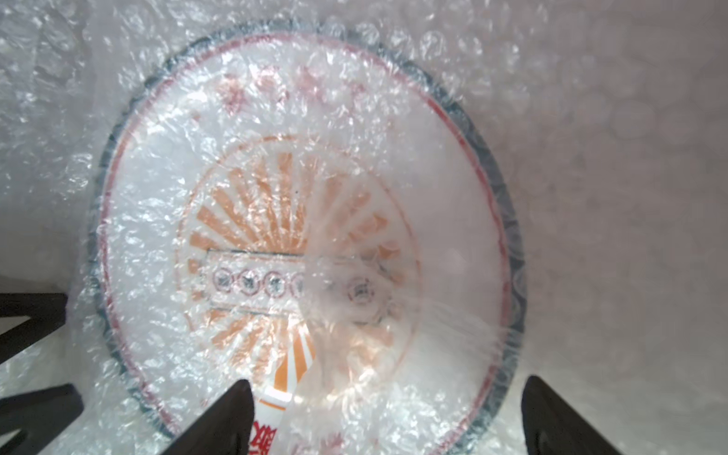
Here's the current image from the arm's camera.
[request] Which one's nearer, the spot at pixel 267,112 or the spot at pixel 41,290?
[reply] the spot at pixel 267,112
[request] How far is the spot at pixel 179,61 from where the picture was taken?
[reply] 14.0 centimeters
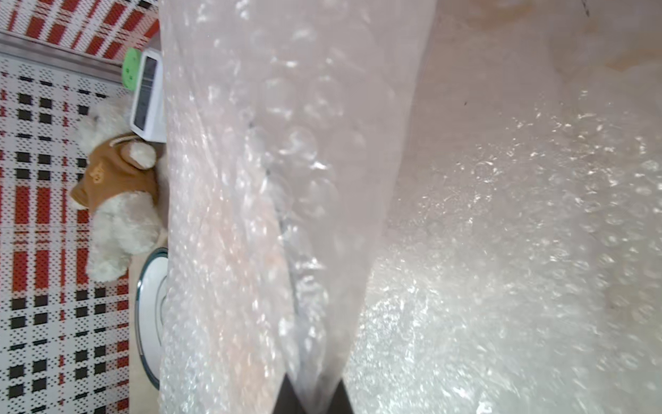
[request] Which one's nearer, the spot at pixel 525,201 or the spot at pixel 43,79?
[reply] the spot at pixel 525,201
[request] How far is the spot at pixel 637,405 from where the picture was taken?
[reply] 22.0 centimeters
